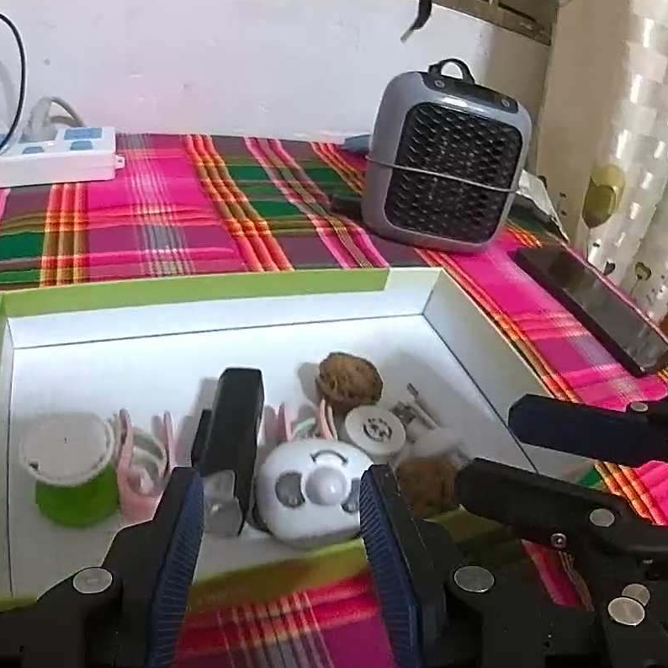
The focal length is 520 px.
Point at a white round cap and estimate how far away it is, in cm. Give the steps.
Location: (374, 429)
Edges: (350, 411), (400, 451)
Size in the image = √((400 - 350)² + (451 - 411)²) = 64 px
True size ≈ 2.7 cm
Depth = focal length × true size / size in the image = 520 × 2.7 / 64 = 21.9 cm
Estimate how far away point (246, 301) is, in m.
0.265
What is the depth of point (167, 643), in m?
0.074
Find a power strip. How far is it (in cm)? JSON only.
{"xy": [55, 163], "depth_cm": 37.7}
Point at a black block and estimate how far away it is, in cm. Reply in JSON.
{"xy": [233, 441], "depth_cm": 18.6}
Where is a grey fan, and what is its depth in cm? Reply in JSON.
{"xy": [442, 156], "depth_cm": 34.3}
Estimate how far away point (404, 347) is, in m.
0.289
